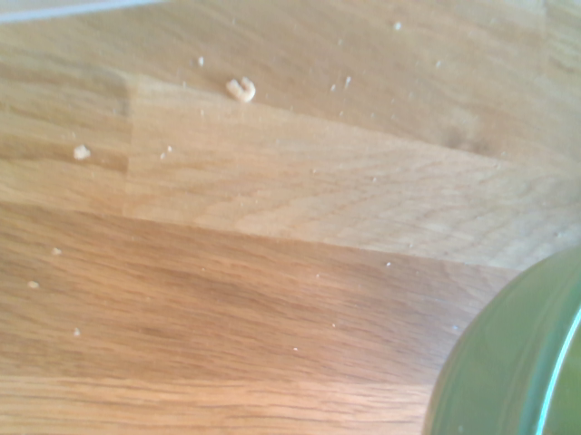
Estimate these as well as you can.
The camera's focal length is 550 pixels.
how far away is the spot at pixel (457, 41) from the camera in this shot
A. 23.6 cm
B. 44.0 cm
A
Distance from camera to the spot at pixel (275, 324): does it exceed 12 cm?
A. No
B. Yes
B
Is the spot at pixel (146, 314) less than 8.4 cm out from the lens?
A. No
B. Yes
A
From where the camera is, is the spot at pixel (229, 359) the more distant one compared to the spot at pixel (363, 161)?
A. No
B. Yes
A
Could you estimate how far the spot at pixel (556, 63) is from the camera?
A. 3.0 cm
B. 26.1 cm
C. 12.7 cm
D. 6.2 cm
B
Camera-to-spot at pixel (227, 40) range?
A. 9.2 cm
B. 19.1 cm
B
